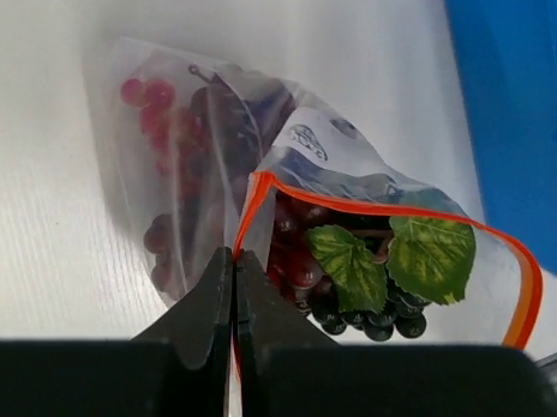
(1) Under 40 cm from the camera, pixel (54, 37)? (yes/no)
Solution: Yes.
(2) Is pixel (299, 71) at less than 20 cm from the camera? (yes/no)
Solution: No.
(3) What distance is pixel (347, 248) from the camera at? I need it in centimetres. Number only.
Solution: 22.7
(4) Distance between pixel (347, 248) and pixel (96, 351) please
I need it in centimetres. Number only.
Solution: 20.0
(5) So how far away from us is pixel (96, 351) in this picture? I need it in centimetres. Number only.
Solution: 3.3
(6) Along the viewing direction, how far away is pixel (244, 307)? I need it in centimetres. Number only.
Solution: 9.8
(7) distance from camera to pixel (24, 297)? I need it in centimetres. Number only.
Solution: 31.9
